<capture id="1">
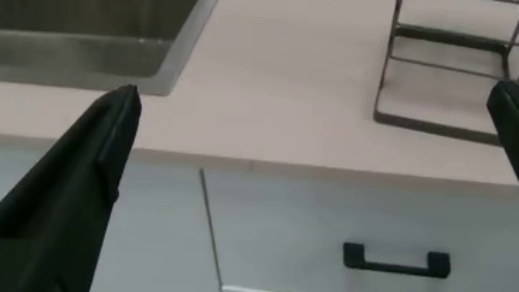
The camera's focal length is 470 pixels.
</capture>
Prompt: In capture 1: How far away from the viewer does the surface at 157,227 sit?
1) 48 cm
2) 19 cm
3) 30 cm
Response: 1)

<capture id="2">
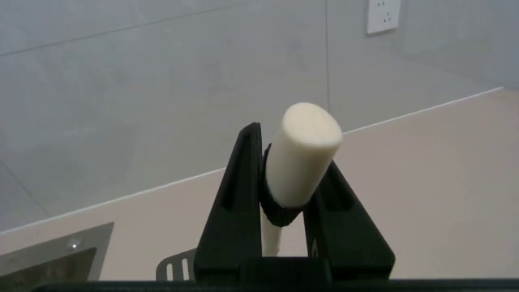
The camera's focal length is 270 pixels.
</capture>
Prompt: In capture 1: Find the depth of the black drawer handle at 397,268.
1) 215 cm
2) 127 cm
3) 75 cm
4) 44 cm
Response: 4)

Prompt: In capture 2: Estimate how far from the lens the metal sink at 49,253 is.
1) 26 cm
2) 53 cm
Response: 2)

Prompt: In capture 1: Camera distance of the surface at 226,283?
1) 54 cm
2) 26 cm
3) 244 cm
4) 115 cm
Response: 1)

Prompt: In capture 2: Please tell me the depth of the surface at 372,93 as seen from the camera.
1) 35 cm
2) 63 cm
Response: 2)

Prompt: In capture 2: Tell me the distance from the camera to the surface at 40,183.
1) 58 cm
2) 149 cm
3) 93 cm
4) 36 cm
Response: 1)

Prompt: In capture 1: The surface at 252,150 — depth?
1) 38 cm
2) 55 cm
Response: 1)

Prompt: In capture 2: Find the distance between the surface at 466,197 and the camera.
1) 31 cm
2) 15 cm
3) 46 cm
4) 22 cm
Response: 3)

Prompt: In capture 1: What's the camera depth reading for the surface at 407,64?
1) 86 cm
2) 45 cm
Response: 2)

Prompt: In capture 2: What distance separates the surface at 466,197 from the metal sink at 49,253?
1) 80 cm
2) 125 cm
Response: 1)

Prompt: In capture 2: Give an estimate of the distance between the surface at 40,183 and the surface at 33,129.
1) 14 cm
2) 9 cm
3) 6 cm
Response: 1)

